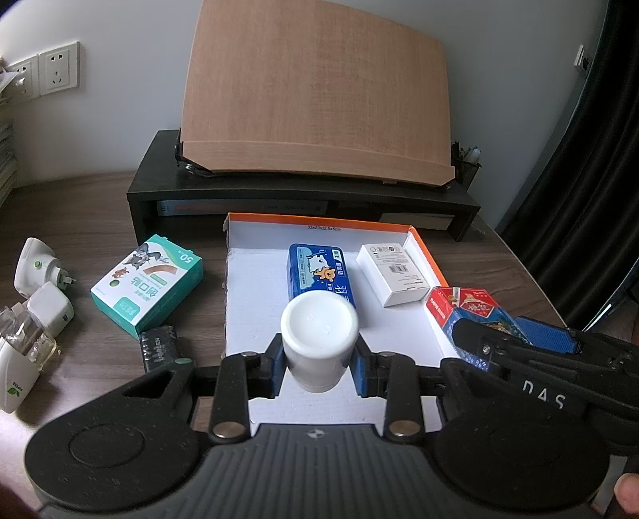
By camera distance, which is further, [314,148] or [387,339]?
[314,148]

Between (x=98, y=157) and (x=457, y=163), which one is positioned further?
(x=457, y=163)

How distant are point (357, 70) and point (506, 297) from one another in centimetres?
39.8

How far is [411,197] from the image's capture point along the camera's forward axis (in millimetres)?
372

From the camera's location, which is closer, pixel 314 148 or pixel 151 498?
pixel 151 498

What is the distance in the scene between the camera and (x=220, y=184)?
29.8cm

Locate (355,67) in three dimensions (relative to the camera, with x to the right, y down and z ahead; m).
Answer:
(0.050, -0.279, 0.334)

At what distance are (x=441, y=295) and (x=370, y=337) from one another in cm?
11.2

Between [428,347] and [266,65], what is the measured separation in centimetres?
38.2

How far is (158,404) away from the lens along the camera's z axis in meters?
0.063

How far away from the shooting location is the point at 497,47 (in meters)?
0.406

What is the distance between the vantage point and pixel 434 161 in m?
0.408

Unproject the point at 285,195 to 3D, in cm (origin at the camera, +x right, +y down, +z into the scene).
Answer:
(-3.7, -8.5, 32.2)

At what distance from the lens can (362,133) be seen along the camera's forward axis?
361mm

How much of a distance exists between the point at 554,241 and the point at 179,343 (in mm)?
892

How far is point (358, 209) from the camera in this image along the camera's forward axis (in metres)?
0.418

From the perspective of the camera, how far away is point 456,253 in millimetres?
442
